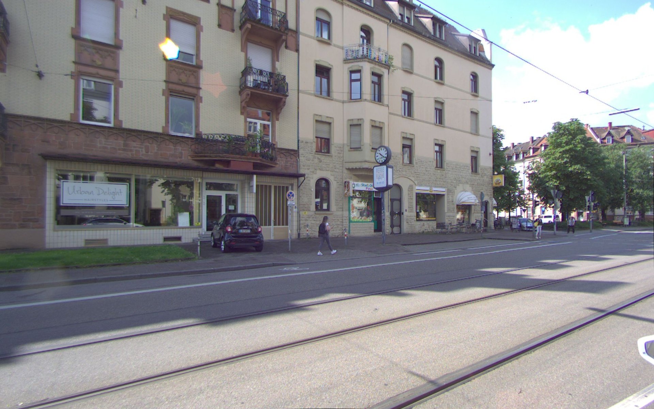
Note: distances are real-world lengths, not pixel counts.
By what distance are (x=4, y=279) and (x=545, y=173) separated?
171 feet

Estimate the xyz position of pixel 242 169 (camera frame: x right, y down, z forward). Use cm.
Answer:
(-447, -187, 1726)

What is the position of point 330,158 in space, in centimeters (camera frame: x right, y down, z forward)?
(6, -297, 2140)

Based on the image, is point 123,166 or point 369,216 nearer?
point 123,166

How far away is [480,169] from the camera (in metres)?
31.1

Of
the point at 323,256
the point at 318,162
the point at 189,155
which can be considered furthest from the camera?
the point at 318,162

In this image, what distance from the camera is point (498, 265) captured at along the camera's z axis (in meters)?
9.96

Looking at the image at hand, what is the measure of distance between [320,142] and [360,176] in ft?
11.5

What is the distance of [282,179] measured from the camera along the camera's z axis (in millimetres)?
19473

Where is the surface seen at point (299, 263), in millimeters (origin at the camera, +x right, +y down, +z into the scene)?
(-1015, 1831, 11330)

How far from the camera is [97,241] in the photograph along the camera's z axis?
14382 mm

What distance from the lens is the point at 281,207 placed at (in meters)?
19.7

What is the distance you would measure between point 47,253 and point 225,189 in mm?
8829

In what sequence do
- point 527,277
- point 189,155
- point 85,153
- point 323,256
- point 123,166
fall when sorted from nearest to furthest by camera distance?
point 527,277, point 323,256, point 85,153, point 123,166, point 189,155

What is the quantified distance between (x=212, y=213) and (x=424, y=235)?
14237 millimetres

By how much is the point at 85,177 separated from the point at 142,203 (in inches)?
139

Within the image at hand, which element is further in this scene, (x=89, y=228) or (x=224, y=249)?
(x=89, y=228)

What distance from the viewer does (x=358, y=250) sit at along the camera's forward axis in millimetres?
15084

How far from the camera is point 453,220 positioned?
2858 centimetres

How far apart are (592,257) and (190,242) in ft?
52.2

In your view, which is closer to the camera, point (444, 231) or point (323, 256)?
point (323, 256)

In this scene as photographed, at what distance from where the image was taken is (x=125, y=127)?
590 inches

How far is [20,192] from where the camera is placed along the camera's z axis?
13.1m
